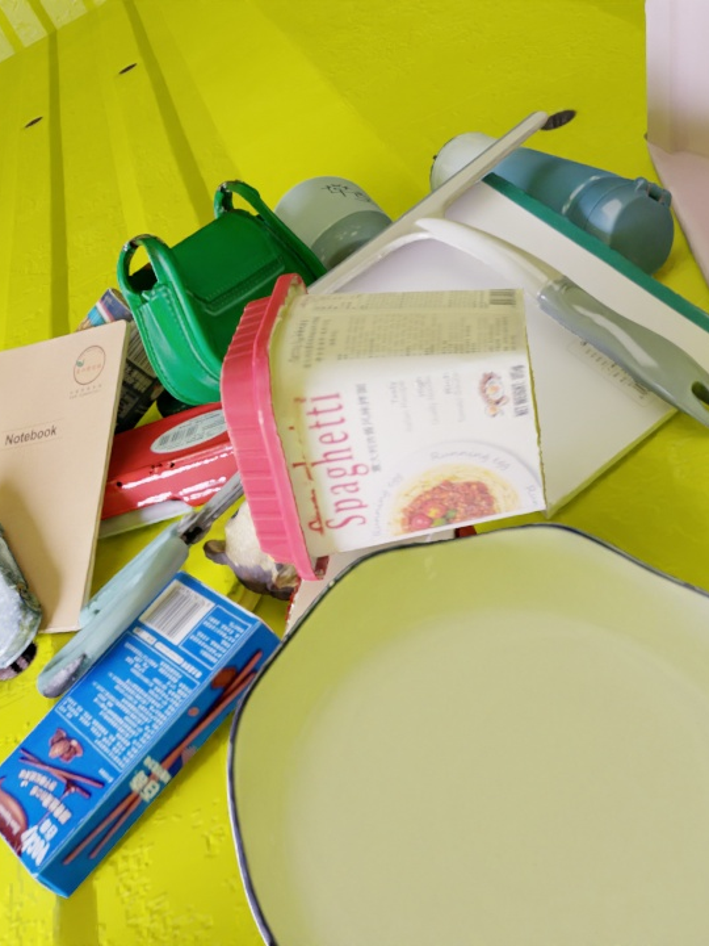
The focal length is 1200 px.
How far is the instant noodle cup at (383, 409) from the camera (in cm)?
52.7
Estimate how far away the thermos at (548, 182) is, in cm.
79.8
